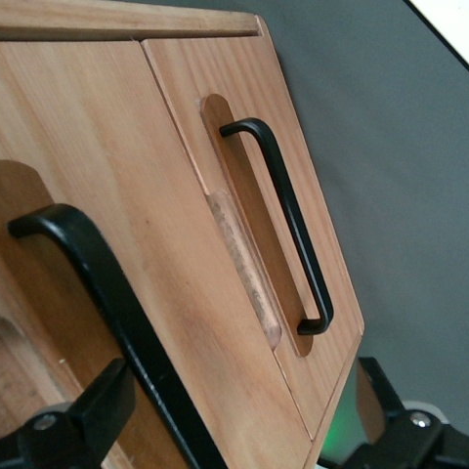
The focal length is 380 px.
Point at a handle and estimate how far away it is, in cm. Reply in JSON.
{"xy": [60, 222], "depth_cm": 12.4}
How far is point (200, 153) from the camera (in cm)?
23.2
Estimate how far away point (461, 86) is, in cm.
28.8
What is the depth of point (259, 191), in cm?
27.5
